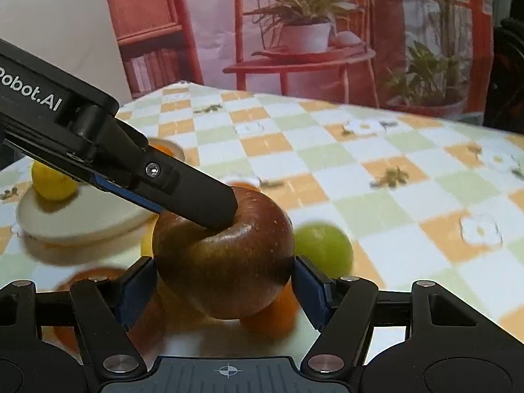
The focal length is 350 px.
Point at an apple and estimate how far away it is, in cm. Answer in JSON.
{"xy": [230, 272], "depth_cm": 12.2}
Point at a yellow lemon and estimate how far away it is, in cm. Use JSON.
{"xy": [52, 185], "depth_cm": 35.0}
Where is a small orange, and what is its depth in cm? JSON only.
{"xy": [275, 322], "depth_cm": 20.0}
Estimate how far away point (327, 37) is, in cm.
91.4
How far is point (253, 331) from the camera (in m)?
0.201
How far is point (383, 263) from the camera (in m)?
0.227
